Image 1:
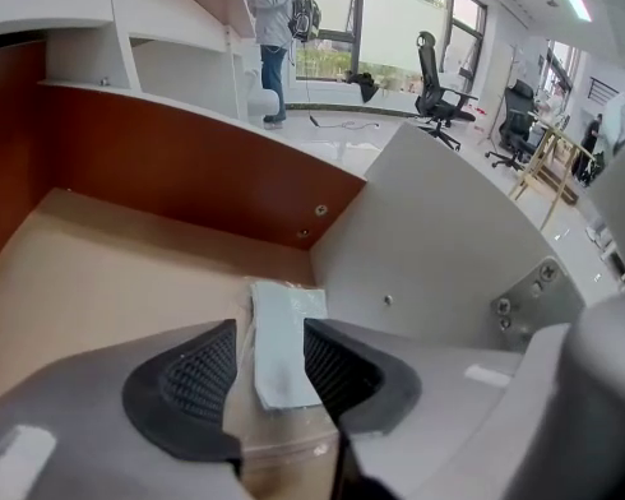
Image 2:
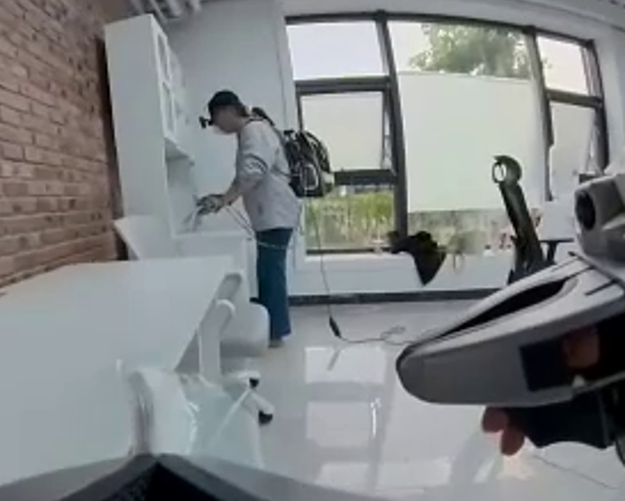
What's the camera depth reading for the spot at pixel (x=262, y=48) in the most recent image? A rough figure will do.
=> approx. 283cm
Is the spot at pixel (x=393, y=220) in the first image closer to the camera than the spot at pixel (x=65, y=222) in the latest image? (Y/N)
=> Y
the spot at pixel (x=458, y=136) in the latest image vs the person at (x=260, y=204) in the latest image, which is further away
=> the spot at pixel (x=458, y=136) in the latest image
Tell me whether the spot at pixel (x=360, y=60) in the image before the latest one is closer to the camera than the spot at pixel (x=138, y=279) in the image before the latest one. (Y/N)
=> N
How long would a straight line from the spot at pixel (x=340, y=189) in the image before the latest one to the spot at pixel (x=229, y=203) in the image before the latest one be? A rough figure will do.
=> approx. 9cm
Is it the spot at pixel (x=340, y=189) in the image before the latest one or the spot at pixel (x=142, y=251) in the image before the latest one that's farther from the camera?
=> the spot at pixel (x=340, y=189) in the image before the latest one
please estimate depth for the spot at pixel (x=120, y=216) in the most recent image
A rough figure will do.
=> approx. 164cm
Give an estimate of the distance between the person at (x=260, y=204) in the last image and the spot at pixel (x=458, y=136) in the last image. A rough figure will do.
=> approx. 250cm
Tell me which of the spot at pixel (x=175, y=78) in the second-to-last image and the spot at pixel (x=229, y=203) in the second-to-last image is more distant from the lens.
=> the spot at pixel (x=175, y=78) in the second-to-last image
